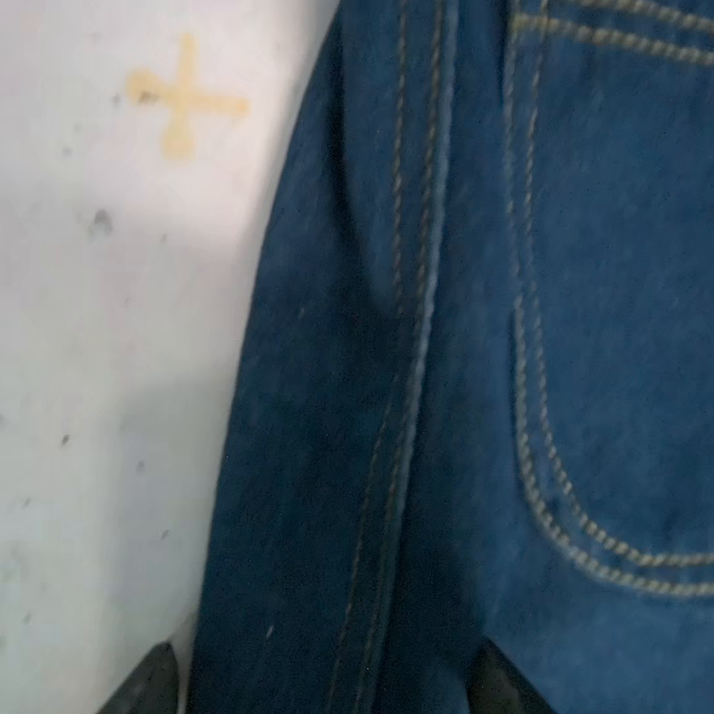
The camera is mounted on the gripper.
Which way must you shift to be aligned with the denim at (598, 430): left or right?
right
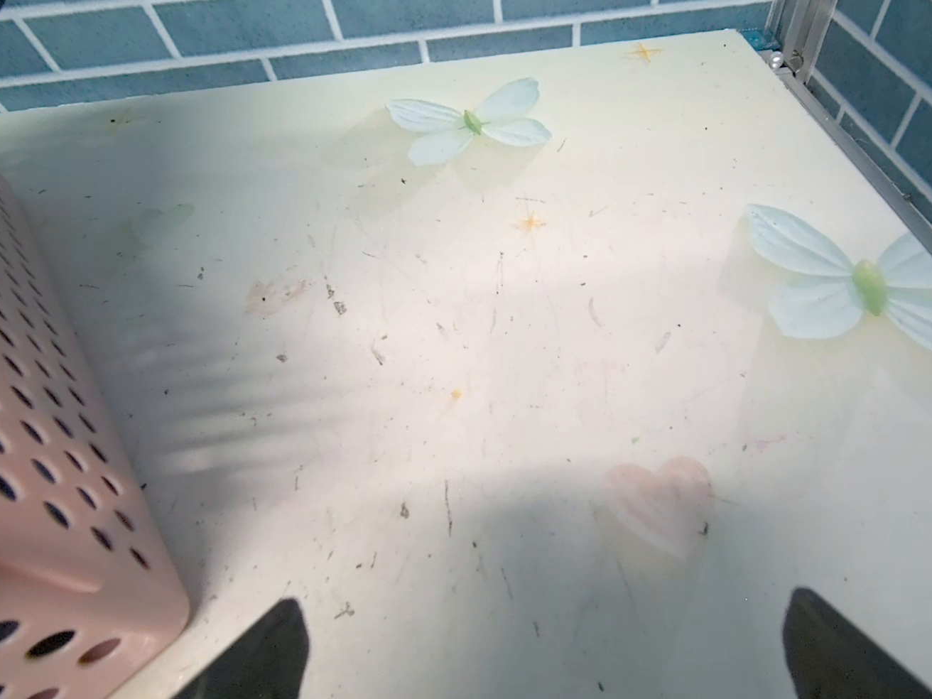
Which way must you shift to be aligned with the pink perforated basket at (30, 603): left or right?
left
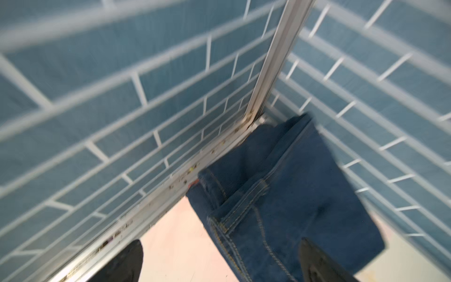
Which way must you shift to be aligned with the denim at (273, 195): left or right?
right
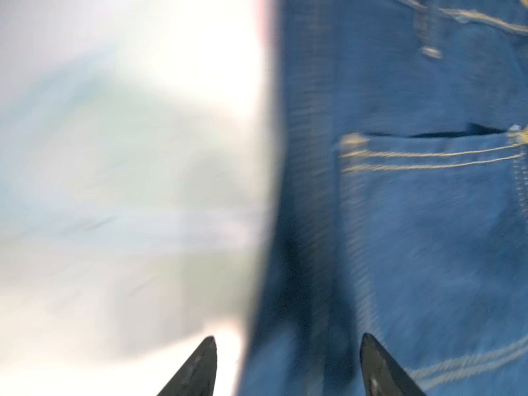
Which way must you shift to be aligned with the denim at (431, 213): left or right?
right
